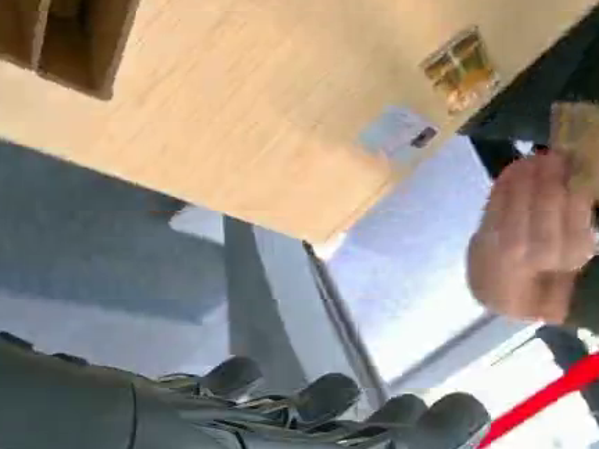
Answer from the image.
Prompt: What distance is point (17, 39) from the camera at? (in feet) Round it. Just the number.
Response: 1

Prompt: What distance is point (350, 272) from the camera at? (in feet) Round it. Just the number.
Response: 8

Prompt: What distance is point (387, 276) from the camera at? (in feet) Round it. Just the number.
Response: 8

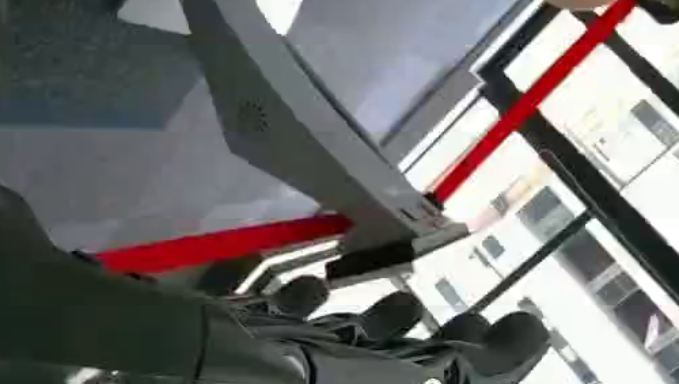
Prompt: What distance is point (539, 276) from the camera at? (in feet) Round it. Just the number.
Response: 10

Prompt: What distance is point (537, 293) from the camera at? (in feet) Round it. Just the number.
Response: 10

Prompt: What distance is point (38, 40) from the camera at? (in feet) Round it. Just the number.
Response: 5

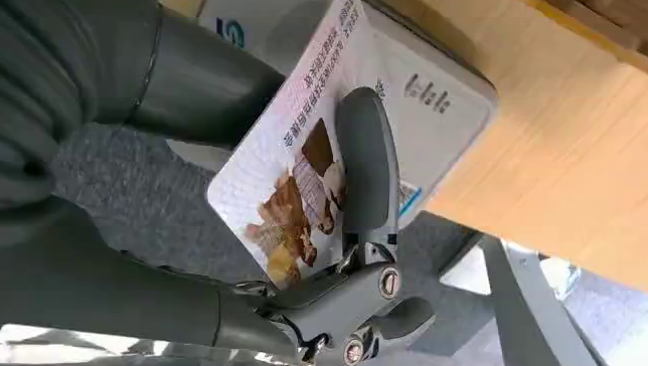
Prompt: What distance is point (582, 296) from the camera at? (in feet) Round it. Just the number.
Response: 6

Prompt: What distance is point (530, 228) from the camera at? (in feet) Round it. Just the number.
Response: 1

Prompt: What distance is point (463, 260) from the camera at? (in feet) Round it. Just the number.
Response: 5

